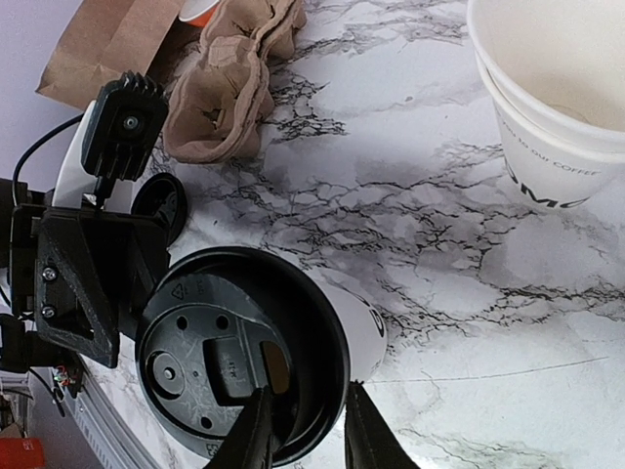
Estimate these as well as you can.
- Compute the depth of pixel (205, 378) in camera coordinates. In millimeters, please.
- about 101mm
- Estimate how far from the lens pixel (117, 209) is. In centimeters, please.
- about 19.1cm
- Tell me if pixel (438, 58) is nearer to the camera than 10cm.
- nope
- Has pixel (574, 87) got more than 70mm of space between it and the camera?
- yep
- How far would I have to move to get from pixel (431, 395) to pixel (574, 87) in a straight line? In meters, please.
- about 0.199m
